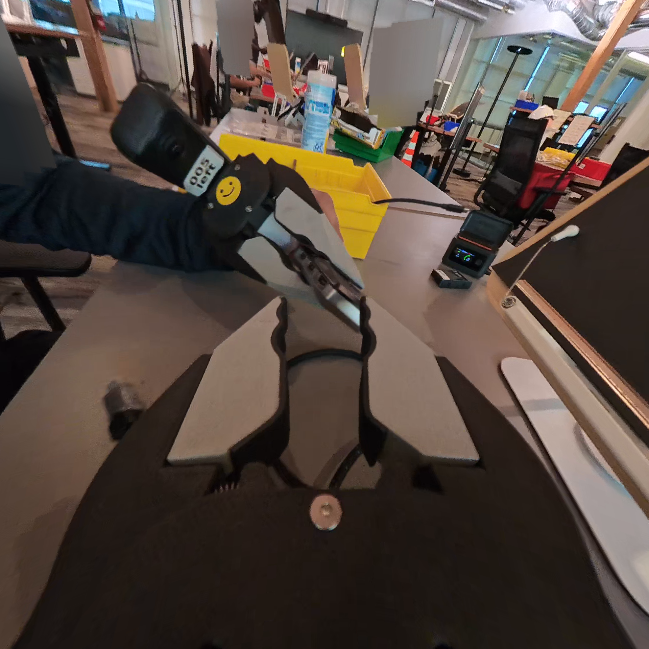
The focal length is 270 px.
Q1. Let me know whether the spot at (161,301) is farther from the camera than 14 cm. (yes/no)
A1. yes

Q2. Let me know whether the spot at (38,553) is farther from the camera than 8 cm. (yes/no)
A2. yes

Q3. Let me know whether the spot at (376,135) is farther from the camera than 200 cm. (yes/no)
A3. no

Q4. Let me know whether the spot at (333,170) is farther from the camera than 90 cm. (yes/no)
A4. no

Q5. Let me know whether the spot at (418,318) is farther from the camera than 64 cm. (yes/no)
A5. no

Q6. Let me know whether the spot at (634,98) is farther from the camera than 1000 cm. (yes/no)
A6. no

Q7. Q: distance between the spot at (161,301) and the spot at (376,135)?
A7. My estimate is 94.9 cm.

